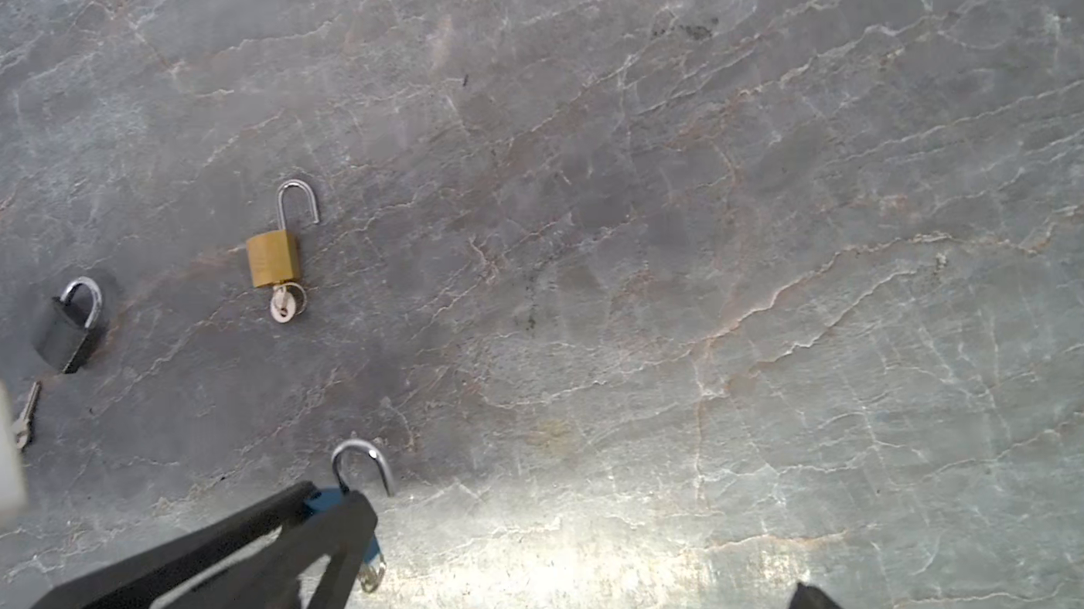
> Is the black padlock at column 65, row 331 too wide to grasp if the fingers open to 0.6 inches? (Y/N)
Y.
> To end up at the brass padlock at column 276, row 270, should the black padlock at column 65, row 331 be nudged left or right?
right
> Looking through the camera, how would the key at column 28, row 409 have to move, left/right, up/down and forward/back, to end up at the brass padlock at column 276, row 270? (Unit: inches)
right 6.8, up 2.9 and back 1.8
